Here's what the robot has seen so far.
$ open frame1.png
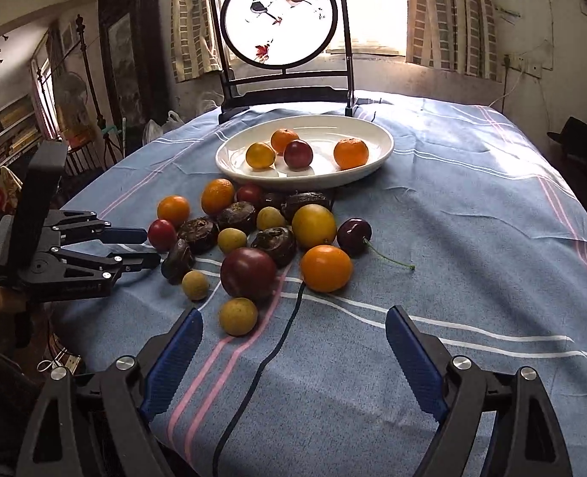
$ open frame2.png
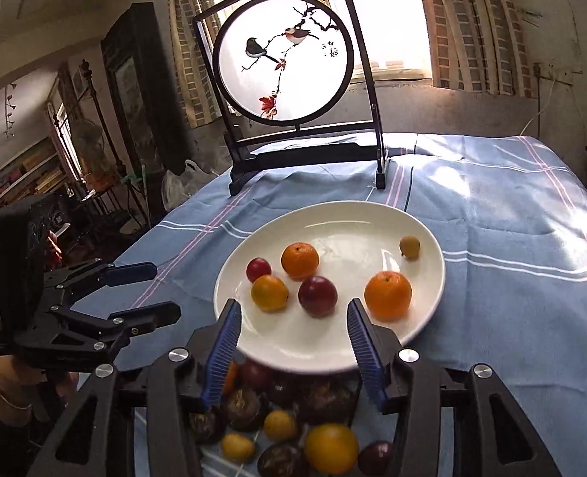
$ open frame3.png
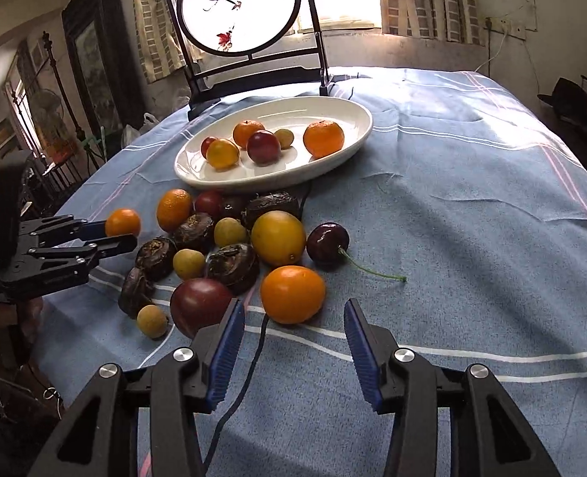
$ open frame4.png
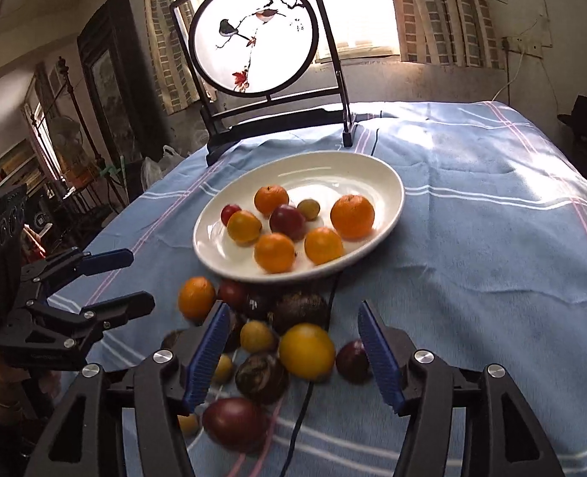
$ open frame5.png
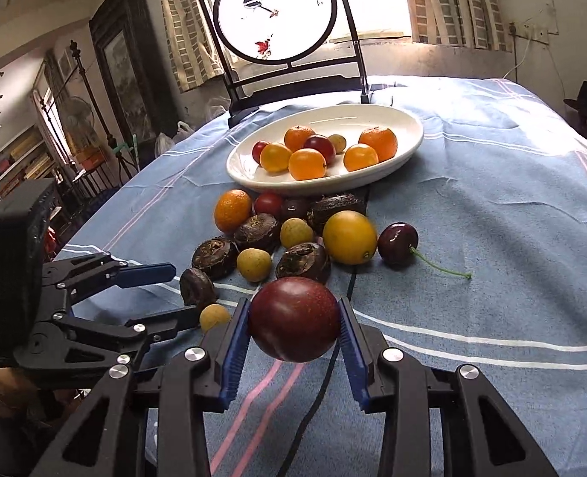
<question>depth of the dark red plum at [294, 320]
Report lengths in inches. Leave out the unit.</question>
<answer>4.0</answer>
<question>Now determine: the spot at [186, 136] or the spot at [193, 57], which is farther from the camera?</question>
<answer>spot at [186, 136]</answer>
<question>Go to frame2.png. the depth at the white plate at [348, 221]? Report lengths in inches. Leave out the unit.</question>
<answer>14.3</answer>
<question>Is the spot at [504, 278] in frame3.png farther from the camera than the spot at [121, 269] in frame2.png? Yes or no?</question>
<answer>No</answer>
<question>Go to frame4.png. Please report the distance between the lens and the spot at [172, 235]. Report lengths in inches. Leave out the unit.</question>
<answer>14.8</answer>
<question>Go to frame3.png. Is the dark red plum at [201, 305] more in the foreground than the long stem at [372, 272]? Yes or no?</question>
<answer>Yes</answer>
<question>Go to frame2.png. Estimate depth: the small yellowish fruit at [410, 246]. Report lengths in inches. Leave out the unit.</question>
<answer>11.0</answer>
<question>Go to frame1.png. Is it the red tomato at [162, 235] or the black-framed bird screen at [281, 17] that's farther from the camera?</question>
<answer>black-framed bird screen</answer>
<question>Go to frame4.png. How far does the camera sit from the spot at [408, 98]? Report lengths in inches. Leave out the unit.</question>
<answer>39.1</answer>
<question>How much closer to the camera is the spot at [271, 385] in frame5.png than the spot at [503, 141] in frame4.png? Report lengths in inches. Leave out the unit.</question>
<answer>8.8</answer>
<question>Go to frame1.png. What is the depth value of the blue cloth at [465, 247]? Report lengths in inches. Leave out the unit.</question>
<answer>7.6</answer>
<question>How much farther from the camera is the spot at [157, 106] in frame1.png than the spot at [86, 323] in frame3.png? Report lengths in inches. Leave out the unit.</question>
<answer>50.1</answer>
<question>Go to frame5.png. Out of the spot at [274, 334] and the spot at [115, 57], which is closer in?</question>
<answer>spot at [274, 334]</answer>
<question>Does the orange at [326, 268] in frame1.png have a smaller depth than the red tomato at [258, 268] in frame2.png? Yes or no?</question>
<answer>Yes</answer>
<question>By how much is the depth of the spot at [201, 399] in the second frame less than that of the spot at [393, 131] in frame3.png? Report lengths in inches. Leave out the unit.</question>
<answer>10.0</answer>
